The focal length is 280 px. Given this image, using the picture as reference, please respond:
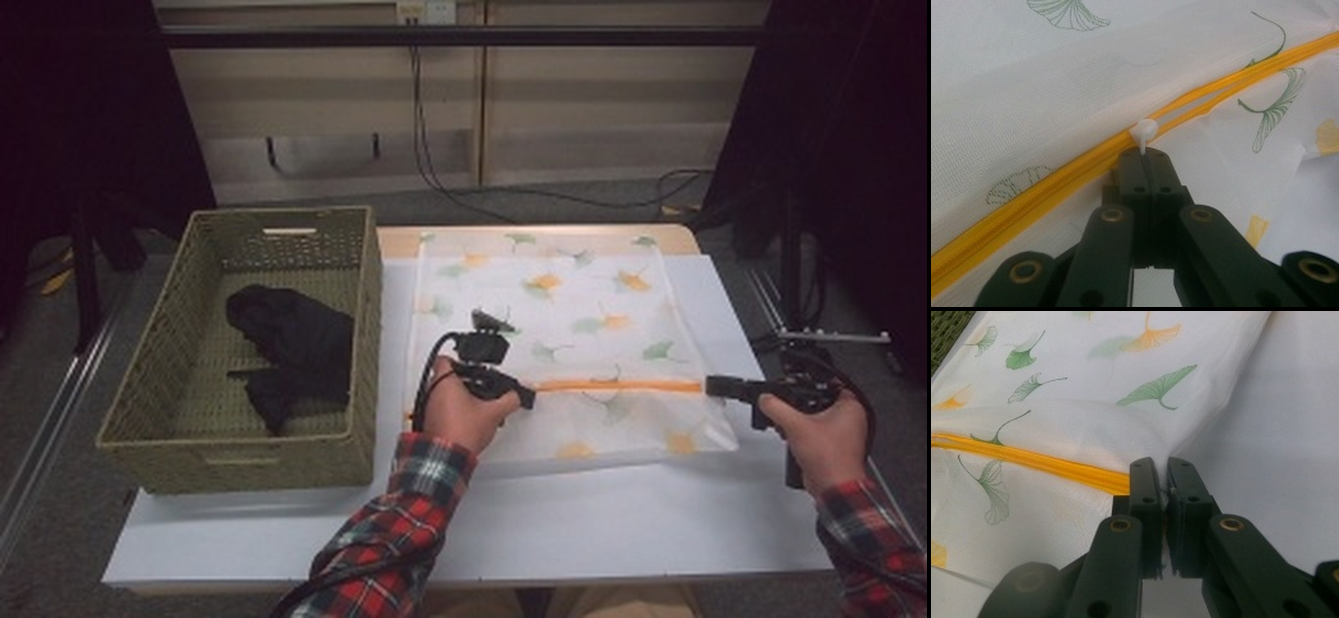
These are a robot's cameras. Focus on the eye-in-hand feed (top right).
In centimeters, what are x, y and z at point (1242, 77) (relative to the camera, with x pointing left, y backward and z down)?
(-6.4, -17.1, -4.6)

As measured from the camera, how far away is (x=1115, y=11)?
171 mm

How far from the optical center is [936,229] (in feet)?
0.264

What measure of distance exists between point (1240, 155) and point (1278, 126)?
0.122ft

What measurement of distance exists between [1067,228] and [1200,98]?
0.098 metres

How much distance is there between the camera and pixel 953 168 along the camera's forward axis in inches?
3.36

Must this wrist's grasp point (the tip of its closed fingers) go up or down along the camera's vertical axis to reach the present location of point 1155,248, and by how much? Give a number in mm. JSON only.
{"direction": "down", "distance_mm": 21}

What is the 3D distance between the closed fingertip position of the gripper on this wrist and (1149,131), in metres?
0.019

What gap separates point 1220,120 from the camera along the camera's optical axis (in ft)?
0.547

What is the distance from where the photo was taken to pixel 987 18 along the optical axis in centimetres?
13.0

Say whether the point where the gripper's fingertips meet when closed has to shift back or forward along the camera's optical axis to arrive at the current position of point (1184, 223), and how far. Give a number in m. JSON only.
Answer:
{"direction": "back", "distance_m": 0.044}

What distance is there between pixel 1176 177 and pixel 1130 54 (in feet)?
0.296

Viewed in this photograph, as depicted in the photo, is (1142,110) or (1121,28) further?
(1121,28)

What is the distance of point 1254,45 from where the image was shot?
0.581 feet

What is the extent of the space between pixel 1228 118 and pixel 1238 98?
14 millimetres

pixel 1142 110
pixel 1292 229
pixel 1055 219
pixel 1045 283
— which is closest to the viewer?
pixel 1045 283

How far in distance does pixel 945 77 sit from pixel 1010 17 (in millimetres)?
55

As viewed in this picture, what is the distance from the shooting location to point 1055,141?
10.4cm

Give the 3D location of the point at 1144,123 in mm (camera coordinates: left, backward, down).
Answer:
(-4, -123, -13)

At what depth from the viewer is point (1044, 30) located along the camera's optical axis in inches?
5.43

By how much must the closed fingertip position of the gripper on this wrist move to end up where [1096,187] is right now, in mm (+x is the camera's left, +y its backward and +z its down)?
(19, -5, 8)

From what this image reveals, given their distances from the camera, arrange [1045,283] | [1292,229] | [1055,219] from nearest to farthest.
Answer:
[1045,283] < [1055,219] < [1292,229]

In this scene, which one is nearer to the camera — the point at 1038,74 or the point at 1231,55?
the point at 1038,74

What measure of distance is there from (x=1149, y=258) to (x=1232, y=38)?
0.149 m

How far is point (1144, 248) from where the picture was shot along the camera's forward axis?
0.263 feet

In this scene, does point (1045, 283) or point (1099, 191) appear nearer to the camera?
point (1045, 283)

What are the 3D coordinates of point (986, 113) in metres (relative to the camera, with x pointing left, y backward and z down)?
(0.053, -0.094, -0.014)
